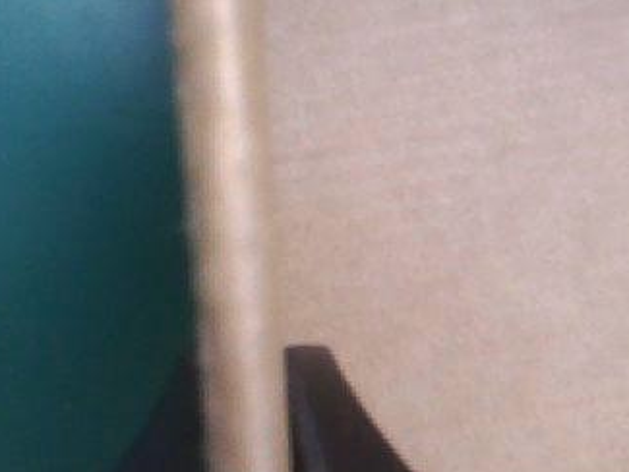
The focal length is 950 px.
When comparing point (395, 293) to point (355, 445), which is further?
point (395, 293)

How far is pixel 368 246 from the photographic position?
158 millimetres

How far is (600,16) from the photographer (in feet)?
0.518

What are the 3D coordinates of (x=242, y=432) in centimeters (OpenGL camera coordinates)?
(-0.6, -1.6, -8.0)

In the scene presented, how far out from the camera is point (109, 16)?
15.5 cm

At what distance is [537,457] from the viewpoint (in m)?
0.167

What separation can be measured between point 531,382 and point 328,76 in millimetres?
61

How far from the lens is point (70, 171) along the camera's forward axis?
0.520ft

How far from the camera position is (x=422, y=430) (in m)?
0.163

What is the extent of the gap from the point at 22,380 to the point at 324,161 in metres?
0.064

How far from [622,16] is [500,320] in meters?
0.054

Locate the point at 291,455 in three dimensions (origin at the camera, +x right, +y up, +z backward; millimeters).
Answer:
(-2, -21, -93)

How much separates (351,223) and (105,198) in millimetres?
42

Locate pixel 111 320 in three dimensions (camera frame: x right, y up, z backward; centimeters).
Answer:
(-3.5, -1.4, -16.4)

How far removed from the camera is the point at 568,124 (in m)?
0.161

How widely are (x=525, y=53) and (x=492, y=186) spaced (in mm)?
22

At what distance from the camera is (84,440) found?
0.166 m

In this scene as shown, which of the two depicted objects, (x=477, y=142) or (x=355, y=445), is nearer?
(x=355, y=445)

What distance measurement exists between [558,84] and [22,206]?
9.1cm

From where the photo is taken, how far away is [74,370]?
164 mm
